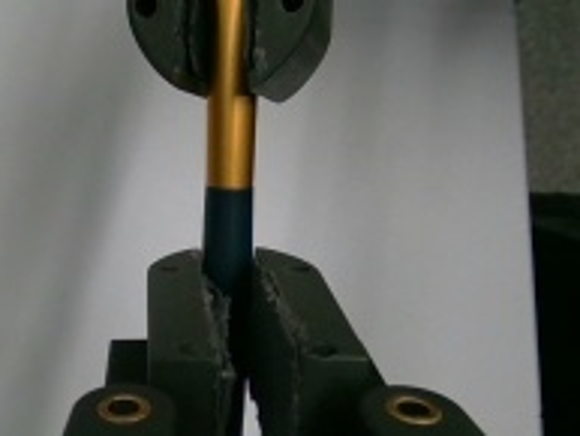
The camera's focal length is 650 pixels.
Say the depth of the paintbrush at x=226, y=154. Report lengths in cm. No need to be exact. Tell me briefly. It's about 9 cm away.
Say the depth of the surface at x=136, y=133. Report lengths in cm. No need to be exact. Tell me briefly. It's about 24 cm away.
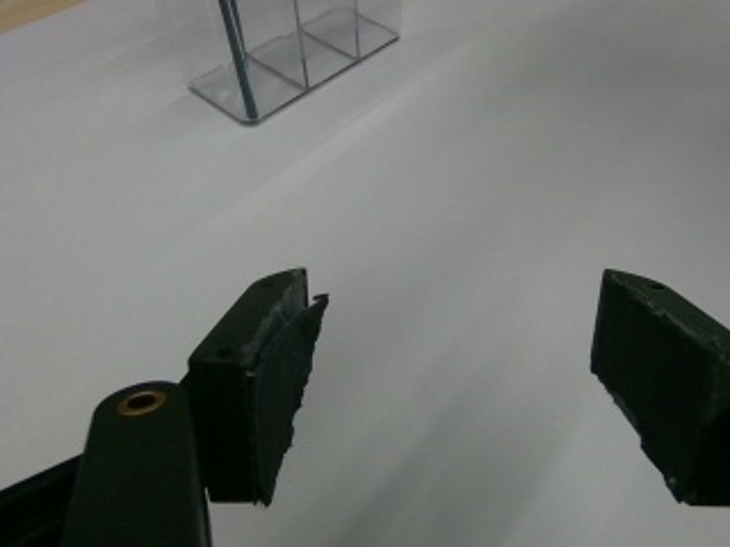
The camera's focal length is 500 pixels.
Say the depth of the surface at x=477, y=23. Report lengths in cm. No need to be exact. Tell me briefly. It's about 33 cm away.
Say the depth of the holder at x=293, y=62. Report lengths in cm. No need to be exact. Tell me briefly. It's about 27 cm away.
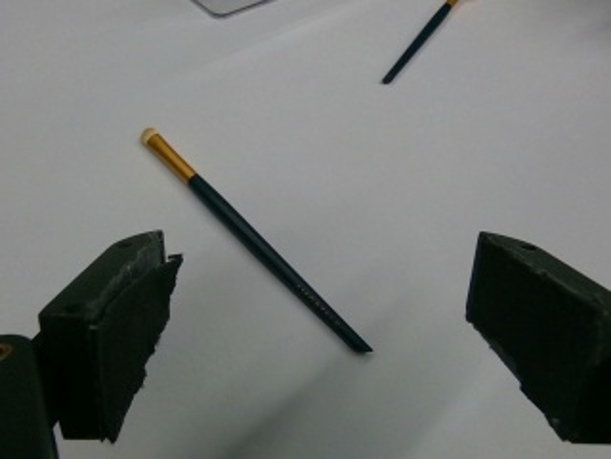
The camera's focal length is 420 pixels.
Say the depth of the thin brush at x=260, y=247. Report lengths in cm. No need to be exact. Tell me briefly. It's about 18 cm away.
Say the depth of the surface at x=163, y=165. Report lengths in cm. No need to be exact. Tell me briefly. It's about 20 cm away.
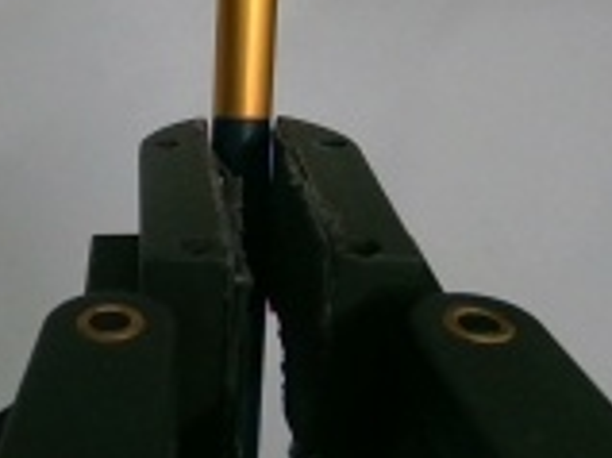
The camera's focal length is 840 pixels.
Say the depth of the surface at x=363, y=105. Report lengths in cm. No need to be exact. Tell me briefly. It's about 23 cm away.
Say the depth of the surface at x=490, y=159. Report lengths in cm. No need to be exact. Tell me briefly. It's about 24 cm away.
